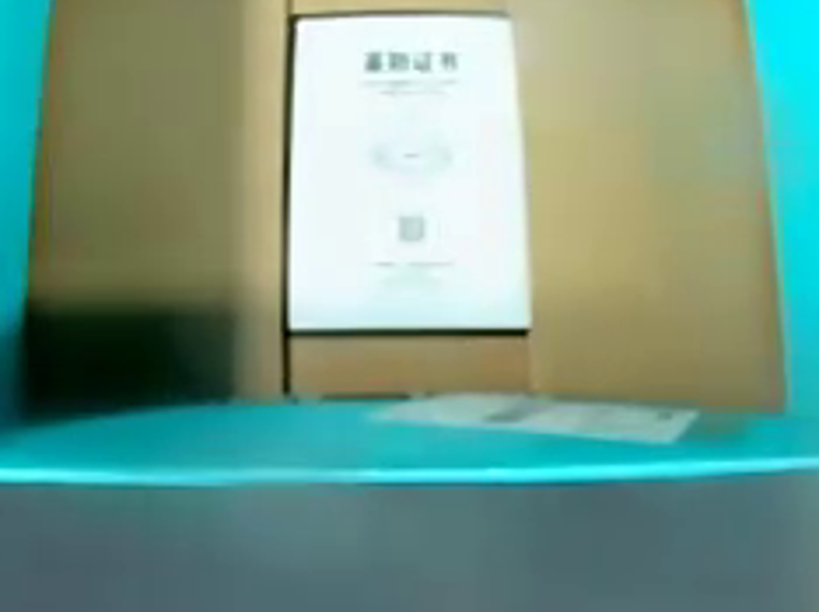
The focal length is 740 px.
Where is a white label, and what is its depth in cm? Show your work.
Location: (407, 197)
Edge pixels: (292, 173), (523, 173)
Size in pixels = 523 − 292 = 231 px
True size ≈ 11.3 cm
Distance = focal length × true size ÷ size in pixels = 740 × 11.3 ÷ 231 = 36.2 cm
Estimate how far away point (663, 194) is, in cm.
34.7
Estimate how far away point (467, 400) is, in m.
0.331
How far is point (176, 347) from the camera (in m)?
0.346
